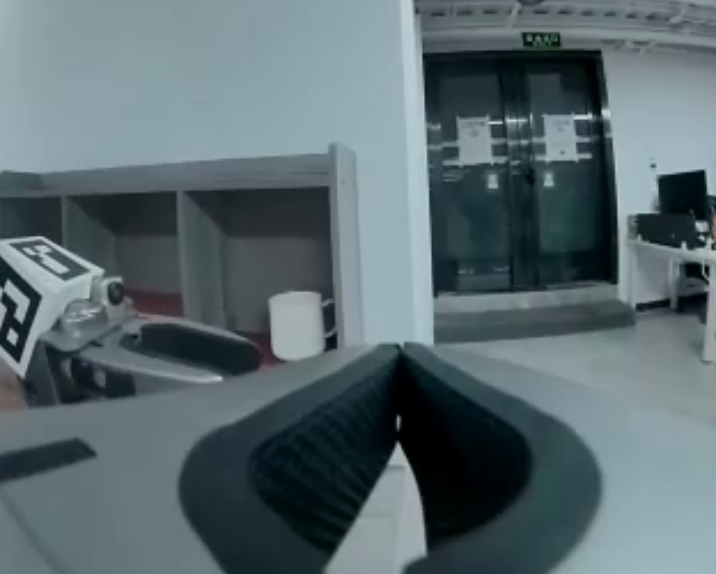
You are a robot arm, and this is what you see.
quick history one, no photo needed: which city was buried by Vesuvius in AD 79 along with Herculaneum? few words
Pompeii
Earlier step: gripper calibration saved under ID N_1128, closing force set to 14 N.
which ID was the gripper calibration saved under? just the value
N_1128
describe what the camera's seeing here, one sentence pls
A dark-padded gripper in the foreground, with a second gripper carrying black-and-white markers and a white mug by a grey cubby shelf on the left, and dark double doors in the background.
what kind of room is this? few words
an office or lab-type room
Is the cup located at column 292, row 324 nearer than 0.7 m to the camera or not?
yes
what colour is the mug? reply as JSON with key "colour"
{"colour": "white"}
